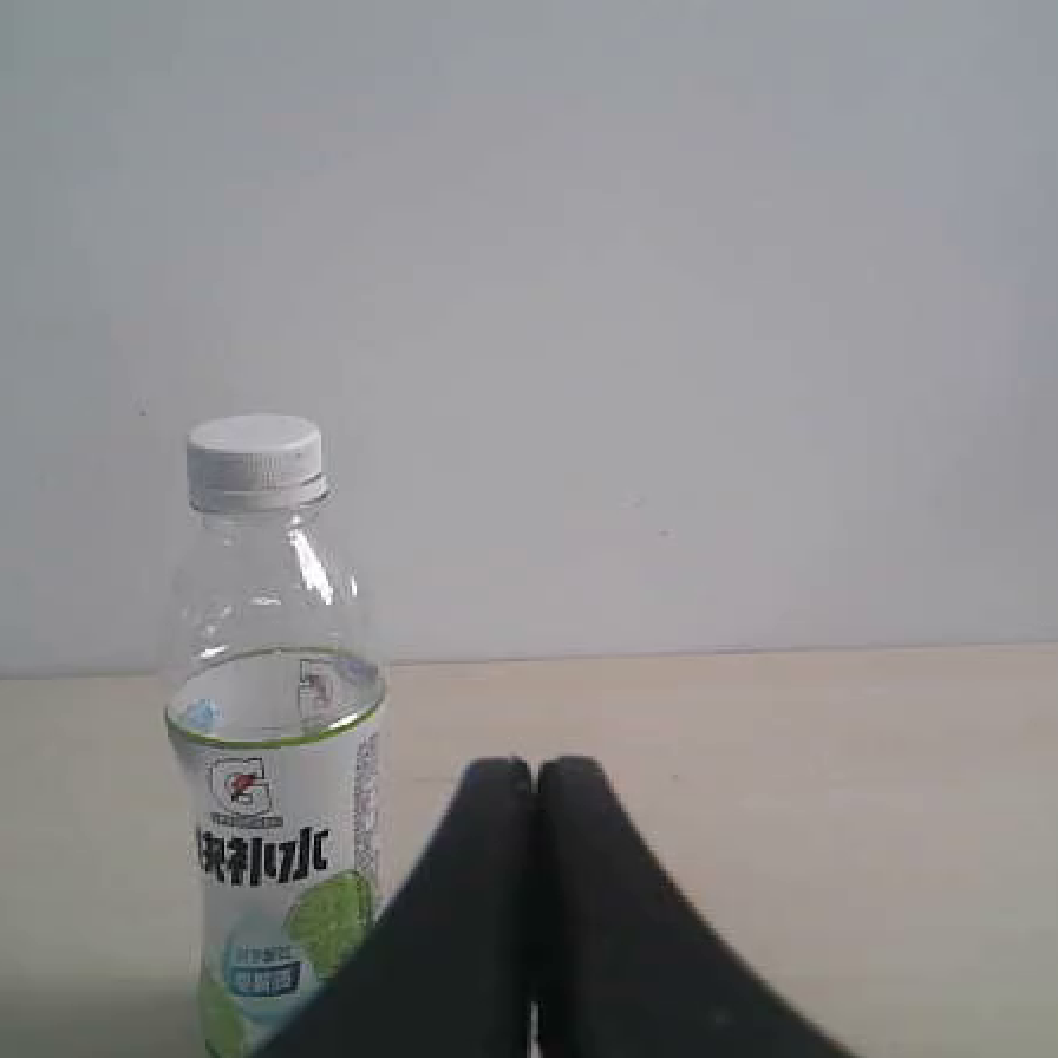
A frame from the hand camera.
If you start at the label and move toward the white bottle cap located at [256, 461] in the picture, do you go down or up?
up
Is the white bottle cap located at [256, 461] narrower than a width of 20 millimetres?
no
